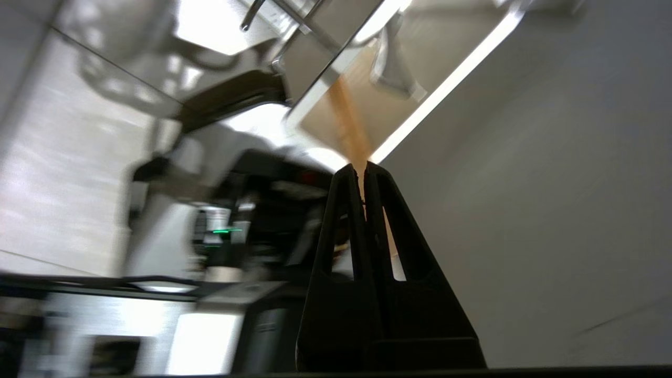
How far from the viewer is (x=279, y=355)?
38.5 centimetres

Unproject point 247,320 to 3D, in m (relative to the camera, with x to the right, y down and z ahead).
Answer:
(-0.094, 0.136, 0.369)

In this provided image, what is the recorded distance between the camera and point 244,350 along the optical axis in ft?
1.228

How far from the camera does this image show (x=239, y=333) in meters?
0.368

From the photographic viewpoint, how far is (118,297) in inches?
12.83

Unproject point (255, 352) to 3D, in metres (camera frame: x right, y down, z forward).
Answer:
(-0.087, 0.175, 0.378)

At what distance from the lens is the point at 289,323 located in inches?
15.15

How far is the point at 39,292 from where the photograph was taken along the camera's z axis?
308mm

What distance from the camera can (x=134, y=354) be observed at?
34.2 centimetres

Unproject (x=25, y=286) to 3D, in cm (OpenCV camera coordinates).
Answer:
(-27.6, 8.1, 30.3)

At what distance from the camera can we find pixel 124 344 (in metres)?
0.337

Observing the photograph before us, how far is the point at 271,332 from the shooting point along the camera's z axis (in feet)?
1.240
